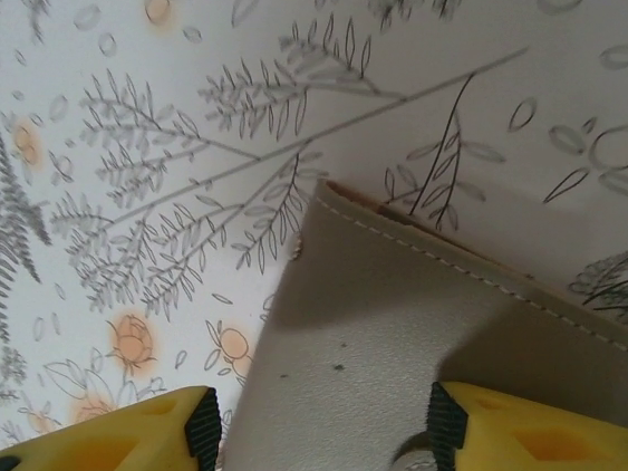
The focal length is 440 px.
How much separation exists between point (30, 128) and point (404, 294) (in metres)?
0.144

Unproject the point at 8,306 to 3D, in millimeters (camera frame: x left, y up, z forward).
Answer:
(131, -30, 186)

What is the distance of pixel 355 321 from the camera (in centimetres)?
9.9

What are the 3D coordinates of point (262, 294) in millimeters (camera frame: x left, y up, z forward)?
(14, -16, 123)

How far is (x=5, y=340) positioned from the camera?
0.634 feet

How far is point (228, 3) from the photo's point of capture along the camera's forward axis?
10.9 centimetres

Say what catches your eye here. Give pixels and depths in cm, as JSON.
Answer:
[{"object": "card holder", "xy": [407, 349], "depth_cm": 9.3}]

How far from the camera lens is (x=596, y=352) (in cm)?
8.0

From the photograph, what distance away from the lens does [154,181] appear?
133 mm

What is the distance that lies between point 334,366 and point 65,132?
0.119 meters

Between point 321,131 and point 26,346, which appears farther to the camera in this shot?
point 26,346

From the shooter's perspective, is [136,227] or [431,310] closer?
[431,310]

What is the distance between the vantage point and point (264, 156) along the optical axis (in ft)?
0.372

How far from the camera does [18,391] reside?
0.197 m

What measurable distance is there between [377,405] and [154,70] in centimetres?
10.8

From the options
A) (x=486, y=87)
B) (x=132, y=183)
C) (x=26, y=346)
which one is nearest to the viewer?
(x=486, y=87)

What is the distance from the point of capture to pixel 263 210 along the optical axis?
0.117m

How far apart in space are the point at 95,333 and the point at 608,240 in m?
0.163
